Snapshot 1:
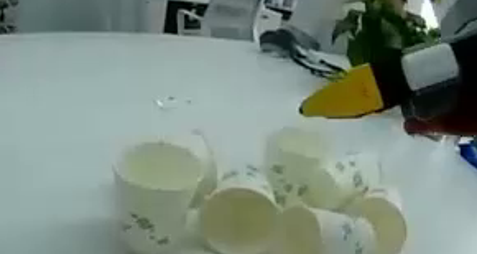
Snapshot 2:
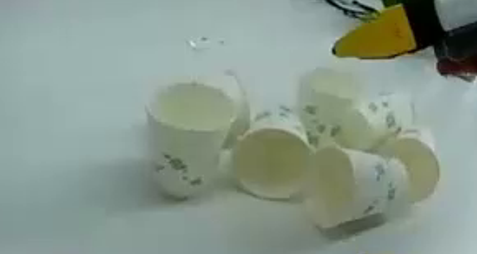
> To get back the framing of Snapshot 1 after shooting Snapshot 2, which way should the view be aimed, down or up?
up
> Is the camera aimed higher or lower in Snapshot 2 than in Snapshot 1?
lower
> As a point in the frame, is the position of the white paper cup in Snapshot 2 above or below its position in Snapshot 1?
above
